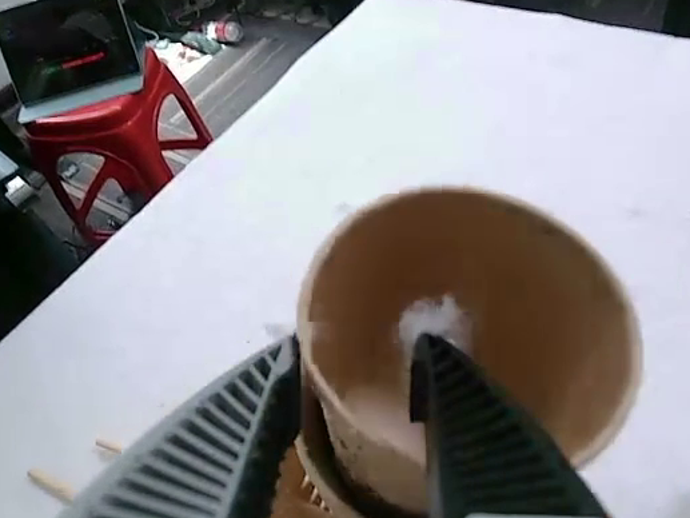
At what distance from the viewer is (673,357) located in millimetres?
337

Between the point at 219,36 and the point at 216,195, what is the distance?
58.29 inches

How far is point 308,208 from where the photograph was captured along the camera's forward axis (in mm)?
414

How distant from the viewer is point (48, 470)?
34.4cm

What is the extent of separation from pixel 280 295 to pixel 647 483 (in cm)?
21.8

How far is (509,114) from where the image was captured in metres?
0.44

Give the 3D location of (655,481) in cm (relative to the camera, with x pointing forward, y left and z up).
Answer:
(30.3, -14.9, -10.6)

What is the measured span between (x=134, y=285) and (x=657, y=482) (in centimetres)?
31.7

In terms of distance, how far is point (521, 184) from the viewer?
1.316ft

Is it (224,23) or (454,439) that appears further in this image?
(224,23)

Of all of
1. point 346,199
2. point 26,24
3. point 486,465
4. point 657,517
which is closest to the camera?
point 486,465

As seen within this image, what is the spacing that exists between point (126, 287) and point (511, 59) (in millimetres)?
330

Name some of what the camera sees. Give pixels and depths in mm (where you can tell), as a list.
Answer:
- open laptop [66, 43]
- red plastic stool [122, 143]: 1006 mm

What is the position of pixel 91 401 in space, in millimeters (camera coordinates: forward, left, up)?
(360, 150, -84)

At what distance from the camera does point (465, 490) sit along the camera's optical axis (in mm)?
92

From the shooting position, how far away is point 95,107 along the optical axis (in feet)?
3.23

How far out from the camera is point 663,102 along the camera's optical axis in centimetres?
42.7

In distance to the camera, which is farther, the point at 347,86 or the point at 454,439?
the point at 347,86
